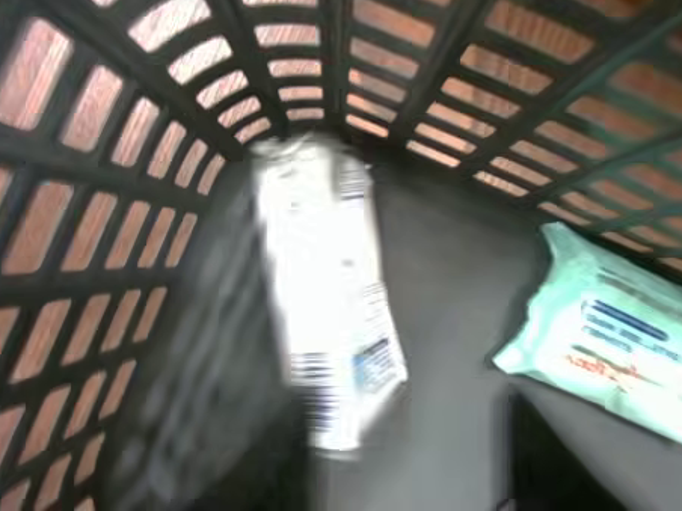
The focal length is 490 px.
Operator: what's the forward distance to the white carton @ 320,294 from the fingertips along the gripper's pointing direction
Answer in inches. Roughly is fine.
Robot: 4
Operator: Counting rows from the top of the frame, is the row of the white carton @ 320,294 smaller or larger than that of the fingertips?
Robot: smaller
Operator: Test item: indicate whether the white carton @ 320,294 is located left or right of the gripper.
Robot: left
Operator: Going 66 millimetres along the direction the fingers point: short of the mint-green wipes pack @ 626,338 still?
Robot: yes
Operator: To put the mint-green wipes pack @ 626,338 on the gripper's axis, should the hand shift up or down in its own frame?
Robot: down
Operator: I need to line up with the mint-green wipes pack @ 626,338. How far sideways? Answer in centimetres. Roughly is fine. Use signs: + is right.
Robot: 11
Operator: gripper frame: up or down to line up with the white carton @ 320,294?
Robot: down
